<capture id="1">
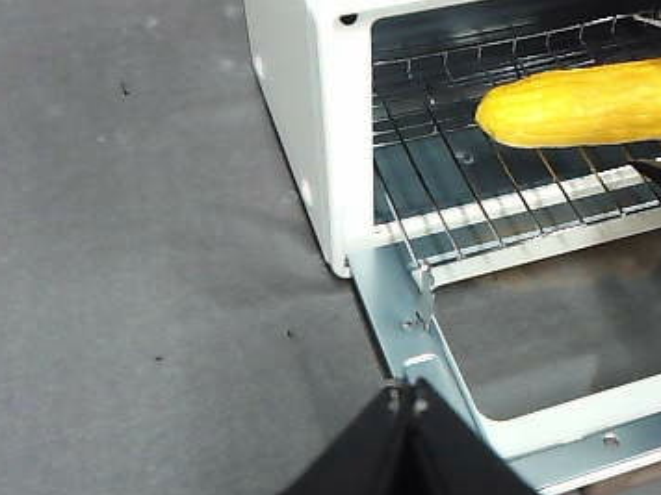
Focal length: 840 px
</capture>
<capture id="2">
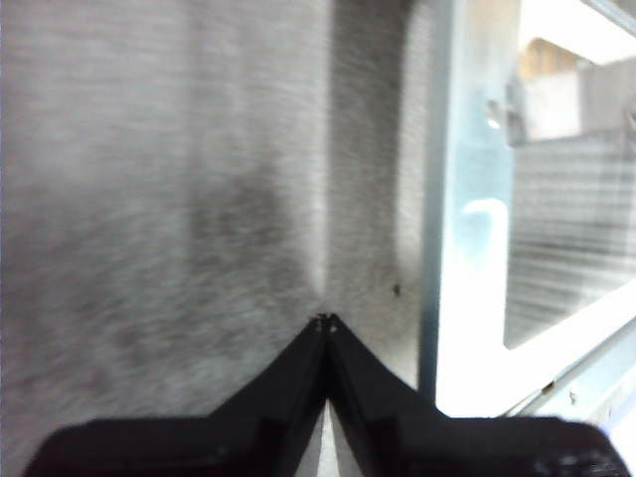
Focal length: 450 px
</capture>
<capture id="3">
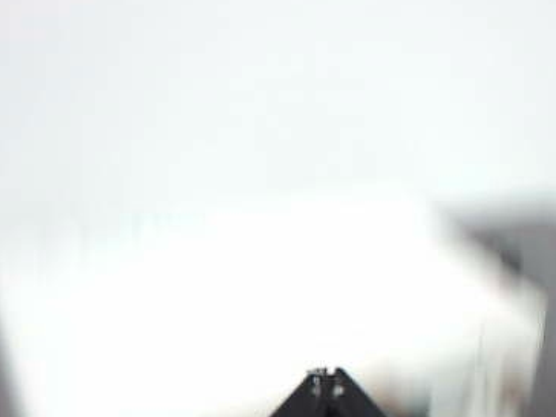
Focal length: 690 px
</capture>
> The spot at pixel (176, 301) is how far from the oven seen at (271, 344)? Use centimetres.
7.4 centimetres
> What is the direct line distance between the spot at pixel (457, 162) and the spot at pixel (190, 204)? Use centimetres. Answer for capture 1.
17.8 centimetres
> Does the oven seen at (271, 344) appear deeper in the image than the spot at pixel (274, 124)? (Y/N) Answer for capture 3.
N
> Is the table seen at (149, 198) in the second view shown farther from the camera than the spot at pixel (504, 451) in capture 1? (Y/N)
N
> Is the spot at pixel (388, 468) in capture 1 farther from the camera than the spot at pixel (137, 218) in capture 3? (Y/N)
N
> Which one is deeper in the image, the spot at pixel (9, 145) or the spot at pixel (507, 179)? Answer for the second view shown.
the spot at pixel (507, 179)
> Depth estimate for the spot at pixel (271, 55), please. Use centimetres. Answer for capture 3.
84.6 centimetres
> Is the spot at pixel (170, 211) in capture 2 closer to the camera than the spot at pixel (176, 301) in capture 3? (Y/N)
Y
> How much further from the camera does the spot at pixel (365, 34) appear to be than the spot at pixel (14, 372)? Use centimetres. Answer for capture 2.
5.1 centimetres
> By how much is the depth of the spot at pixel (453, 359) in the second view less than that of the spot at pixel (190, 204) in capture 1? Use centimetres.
44.3 centimetres
